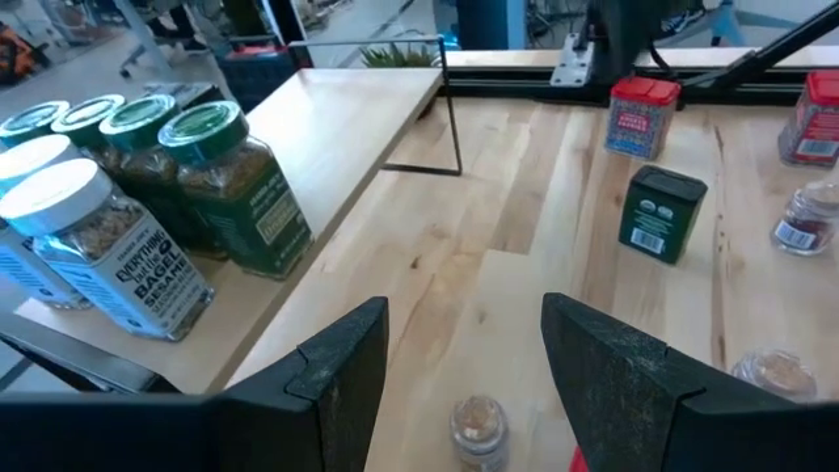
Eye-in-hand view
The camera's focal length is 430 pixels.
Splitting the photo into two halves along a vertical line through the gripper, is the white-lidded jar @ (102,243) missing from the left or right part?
right
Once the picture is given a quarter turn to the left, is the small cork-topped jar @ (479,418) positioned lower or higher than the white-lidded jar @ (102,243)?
higher
